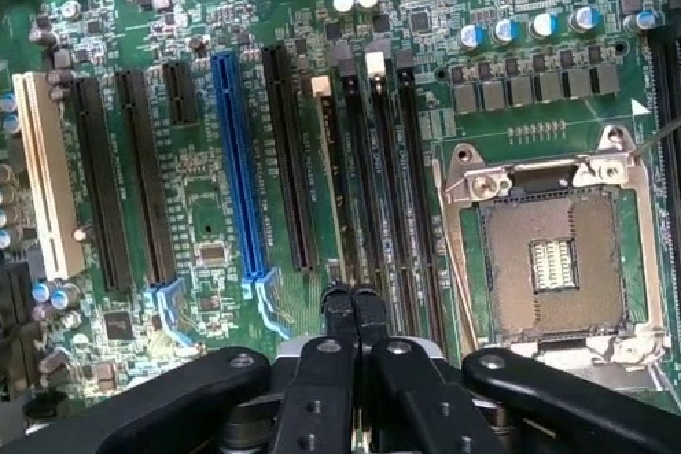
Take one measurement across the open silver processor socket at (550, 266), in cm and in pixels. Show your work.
Physical size ≈ 7.6 cm
Opposite edges: (456, 277), (657, 254)
Size in the image = √((657 - 456)² + (277 - 254)²) = 202 px
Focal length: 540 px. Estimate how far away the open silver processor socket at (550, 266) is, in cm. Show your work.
Depth = focal length · physical size / size in the image = 540 · 7.6 / 202 = 20.3 cm
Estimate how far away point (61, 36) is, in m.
0.23
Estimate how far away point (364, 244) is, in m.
0.22
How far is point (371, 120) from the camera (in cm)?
21.5
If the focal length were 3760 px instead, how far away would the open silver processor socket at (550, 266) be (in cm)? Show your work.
Depth = focal length · physical size / size in the image = 3760 · 7.6 / 202 = 141.5 cm
